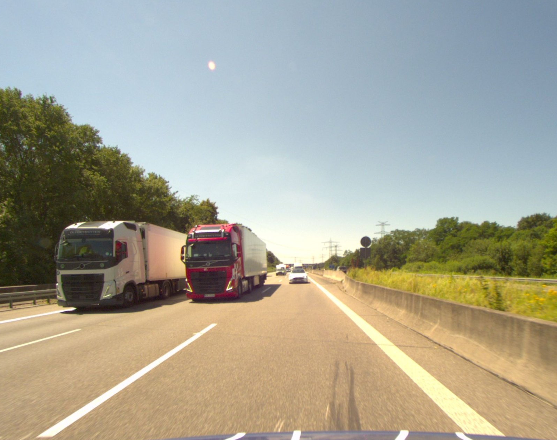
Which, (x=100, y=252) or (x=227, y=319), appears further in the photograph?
(x=100, y=252)

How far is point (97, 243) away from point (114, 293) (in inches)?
87.7

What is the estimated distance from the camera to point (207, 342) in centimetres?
697

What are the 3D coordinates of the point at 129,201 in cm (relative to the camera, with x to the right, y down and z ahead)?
(-1393, -149, 3145)

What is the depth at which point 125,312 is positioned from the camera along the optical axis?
13.4 metres

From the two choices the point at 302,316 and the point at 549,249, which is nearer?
the point at 302,316

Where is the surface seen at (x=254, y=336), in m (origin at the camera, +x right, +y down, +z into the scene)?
(-0.58, 2.83, 7.39)

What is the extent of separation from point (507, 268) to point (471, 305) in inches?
2802

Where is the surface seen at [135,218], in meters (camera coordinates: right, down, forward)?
(-14.69, 0.09, 34.17)

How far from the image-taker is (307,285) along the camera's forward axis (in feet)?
89.6

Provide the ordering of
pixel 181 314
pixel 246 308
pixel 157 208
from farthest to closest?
pixel 157 208 > pixel 246 308 > pixel 181 314

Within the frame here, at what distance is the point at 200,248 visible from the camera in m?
16.9

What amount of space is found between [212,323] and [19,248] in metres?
19.2

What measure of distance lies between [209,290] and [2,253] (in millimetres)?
15656

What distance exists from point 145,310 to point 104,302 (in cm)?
163

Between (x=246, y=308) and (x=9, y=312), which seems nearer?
(x=246, y=308)

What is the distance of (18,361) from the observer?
6.12 meters

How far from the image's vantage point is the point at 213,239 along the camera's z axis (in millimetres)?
15594

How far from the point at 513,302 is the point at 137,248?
47.7ft

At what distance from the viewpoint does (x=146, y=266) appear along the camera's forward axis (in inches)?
619

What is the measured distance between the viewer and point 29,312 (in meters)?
14.4

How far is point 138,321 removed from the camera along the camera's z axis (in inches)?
415

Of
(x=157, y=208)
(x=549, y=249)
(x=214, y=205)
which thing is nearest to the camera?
(x=157, y=208)
